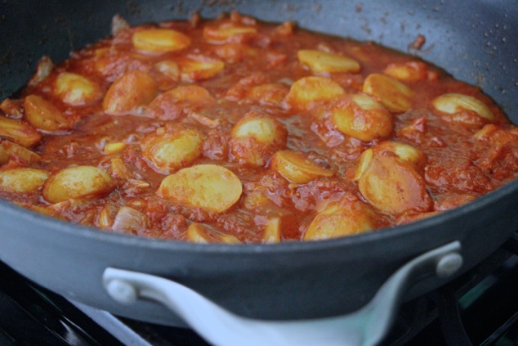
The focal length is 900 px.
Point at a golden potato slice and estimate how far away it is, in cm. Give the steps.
Pixel: (203, 187)
Opposite edges: (160, 186), (242, 189)
Size in pixels = sqrt((242 - 160)^2 + (189 - 186)^2) = 82 px
True size: about 4.3 cm
Distance from the camera = focal length * true size / size in pixels = 900 * 4.3 / 82 = 47.2 cm
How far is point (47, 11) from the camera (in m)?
0.61
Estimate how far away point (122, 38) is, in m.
0.63
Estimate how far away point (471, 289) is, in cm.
45.3
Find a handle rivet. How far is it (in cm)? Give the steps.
Pixel: (122, 291)
Opposite edges: (106, 284), (136, 298)
Size in pixels = sqrt((136 - 106)^2 + (298 - 284)^2) = 33 px
True size: about 1.3 cm
Distance from the camera = focal length * true size / size in pixels = 900 * 1.3 / 33 = 35.5 cm
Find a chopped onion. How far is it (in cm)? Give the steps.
Pixel: (129, 221)
Opposite edges: (113, 221), (146, 221)
Size in pixels = 146 - 113 = 33 px
True size: about 1.6 cm
Distance from the camera = focal length * true size / size in pixels = 900 * 1.6 / 33 = 43.6 cm
